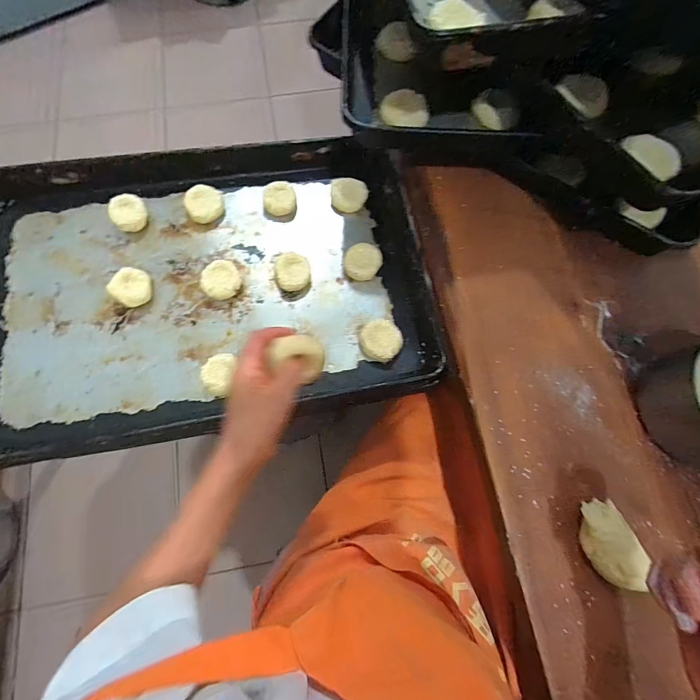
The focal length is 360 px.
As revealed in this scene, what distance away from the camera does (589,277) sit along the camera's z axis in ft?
1.514

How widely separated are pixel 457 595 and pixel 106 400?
0.519 m

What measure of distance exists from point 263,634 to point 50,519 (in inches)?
41.90

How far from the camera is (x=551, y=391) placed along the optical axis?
0.428 m

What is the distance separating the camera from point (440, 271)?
18.57 inches

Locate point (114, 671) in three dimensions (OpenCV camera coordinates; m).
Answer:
(-0.157, 0.215, 0.239)

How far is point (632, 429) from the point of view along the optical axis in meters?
0.412

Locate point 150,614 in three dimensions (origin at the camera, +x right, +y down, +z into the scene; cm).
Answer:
(-14.3, 19.0, 25.8)

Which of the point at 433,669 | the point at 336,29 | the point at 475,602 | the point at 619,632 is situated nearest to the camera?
the point at 433,669

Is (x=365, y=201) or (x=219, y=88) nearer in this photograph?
(x=365, y=201)

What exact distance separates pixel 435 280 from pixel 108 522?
1.093m

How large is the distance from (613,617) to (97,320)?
0.701 meters

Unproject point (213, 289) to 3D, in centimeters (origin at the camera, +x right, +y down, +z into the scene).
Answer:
(-18.8, -8.3, 49.4)

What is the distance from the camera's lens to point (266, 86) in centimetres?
145.0

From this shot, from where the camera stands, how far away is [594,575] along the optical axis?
0.368 m

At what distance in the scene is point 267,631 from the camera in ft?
0.772

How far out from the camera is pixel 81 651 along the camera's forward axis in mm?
254

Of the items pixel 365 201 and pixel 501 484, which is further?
pixel 365 201

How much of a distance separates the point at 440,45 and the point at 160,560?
0.524 metres

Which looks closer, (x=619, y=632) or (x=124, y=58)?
(x=619, y=632)

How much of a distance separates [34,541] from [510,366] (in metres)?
1.277

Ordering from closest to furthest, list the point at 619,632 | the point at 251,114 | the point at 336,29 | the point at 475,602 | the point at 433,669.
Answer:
1. the point at 433,669
2. the point at 619,632
3. the point at 475,602
4. the point at 336,29
5. the point at 251,114

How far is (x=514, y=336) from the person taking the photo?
43.4cm
